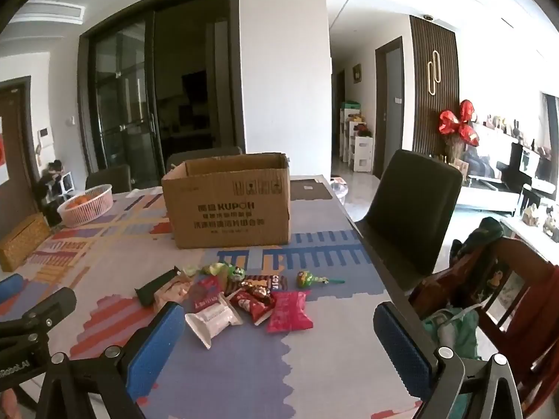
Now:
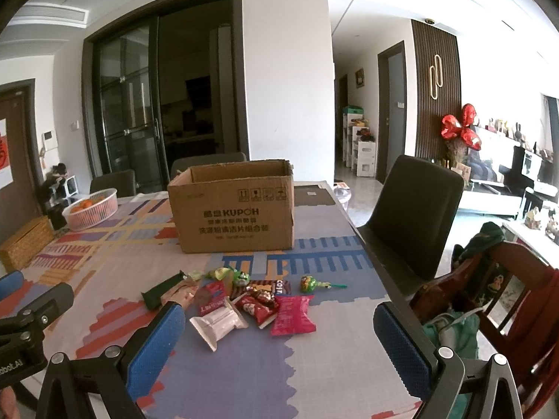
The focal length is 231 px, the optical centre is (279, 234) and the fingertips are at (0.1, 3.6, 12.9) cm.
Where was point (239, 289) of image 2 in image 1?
[234, 284]
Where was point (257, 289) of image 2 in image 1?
[252, 284]
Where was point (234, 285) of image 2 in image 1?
[228, 280]
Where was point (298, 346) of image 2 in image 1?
[295, 343]
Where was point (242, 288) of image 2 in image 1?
[237, 283]
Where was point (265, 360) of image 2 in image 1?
[261, 357]
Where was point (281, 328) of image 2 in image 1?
[277, 324]
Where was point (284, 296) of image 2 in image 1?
[280, 291]
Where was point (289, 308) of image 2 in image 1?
[286, 304]
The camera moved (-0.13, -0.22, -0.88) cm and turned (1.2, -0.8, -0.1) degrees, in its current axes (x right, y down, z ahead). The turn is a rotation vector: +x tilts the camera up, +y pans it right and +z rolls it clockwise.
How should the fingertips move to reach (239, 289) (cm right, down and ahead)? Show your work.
Same point in image 1: (234, 284)
Lens distortion: small
Without the rotation = (234, 284) rotated by (-1.2, 0.8, 0.1) degrees = (237, 289)
Disparity in x = 237 - 239 = -2 px, too small to triangulate
Estimated depth ≈ 34.1 cm
Right of the camera ≈ -6.1 cm
Down from the camera ≈ 8.4 cm
Offset = (right, down, depth) - fingertips = (-6.1, 8.4, 34.1) - (0.1, 3.6, 12.9) = (-6.2, 4.8, 21.2) cm
Is that point where the fingertips would close? no
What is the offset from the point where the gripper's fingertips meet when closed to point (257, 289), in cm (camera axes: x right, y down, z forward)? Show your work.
Same point in image 1: (252, 284)
Lens distortion: small
Without the rotation = (252, 284) rotated by (-1.2, 0.8, 0.1) degrees = (255, 289)
Disparity in x = 255 - 257 = -2 px, too small to triangulate
Estimated depth ≈ 34.0 cm
Right of the camera ≈ -3.3 cm
Down from the camera ≈ 8.3 cm
Offset = (right, down, depth) - fingertips = (-3.3, 8.3, 34.0) - (0.1, 3.6, 12.9) = (-3.4, 4.7, 21.1) cm
Is that point where the fingertips would close? no
